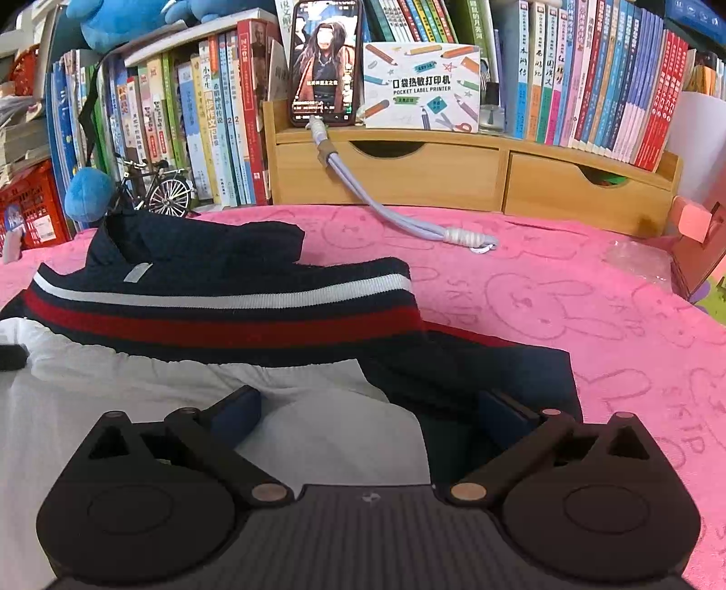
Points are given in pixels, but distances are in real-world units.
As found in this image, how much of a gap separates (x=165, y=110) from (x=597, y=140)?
532 mm

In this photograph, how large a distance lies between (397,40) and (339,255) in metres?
0.27

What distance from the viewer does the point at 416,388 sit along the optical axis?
127 mm

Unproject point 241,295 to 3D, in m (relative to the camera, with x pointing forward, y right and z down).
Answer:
(0.157, -0.062, -0.009)

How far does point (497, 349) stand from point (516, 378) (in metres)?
0.02

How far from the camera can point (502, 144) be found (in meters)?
0.29

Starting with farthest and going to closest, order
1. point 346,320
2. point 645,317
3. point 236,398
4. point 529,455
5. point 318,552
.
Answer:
point 645,317 → point 346,320 → point 236,398 → point 529,455 → point 318,552

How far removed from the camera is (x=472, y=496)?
5.7 centimetres

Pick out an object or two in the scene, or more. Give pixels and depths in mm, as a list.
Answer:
- bookshelf (204, 114): 332 mm

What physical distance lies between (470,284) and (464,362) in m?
0.11

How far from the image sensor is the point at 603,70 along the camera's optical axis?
9.55 inches

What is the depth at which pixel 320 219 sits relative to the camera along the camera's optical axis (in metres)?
0.32

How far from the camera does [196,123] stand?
1.113ft

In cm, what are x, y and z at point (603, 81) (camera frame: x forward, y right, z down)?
(25.1, 26.7, -26.6)

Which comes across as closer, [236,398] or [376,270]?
[236,398]

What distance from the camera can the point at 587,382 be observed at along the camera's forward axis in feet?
0.53

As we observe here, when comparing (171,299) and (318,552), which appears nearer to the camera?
(318,552)

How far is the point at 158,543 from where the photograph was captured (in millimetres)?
38
